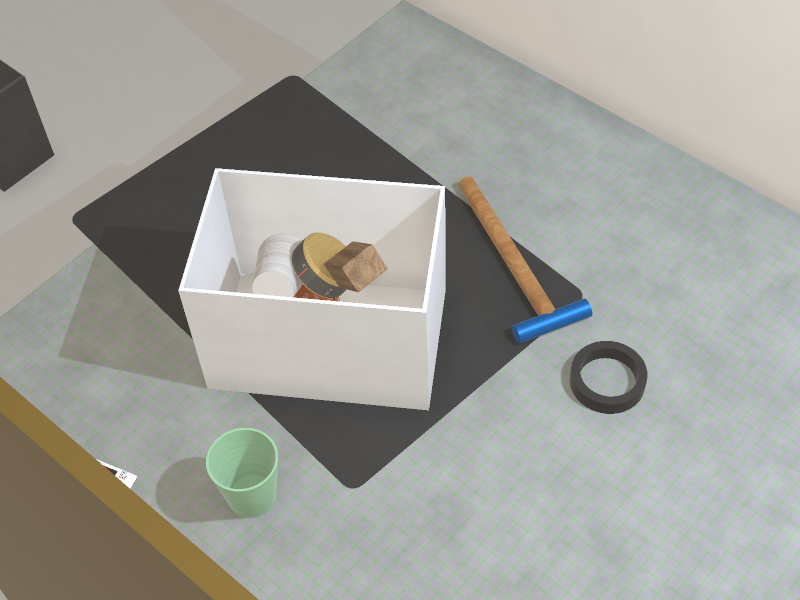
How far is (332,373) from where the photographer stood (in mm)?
1570

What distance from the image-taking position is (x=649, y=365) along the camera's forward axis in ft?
5.389

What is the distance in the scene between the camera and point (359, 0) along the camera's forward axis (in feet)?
10.141

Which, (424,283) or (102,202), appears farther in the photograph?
(102,202)

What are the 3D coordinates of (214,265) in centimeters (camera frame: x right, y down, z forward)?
(-24.4, -4.5, 160.3)

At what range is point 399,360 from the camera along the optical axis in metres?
1.524

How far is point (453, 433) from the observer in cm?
159.0

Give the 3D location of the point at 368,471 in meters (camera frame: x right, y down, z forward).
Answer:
(-0.040, 0.219, 1.560)

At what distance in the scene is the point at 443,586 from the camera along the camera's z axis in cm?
146.5

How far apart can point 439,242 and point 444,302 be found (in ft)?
0.627

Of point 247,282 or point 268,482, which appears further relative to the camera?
point 247,282

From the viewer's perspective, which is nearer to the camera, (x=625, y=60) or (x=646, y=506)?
(x=646, y=506)

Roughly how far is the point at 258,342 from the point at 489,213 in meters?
0.432

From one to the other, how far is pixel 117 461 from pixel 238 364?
20.1cm

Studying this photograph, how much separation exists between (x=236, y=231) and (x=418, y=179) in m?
0.322

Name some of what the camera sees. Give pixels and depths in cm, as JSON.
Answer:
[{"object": "block", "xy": [356, 266], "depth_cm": 149.1}]

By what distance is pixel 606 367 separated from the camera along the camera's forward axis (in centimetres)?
164.3

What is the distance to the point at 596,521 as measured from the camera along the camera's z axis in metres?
1.509
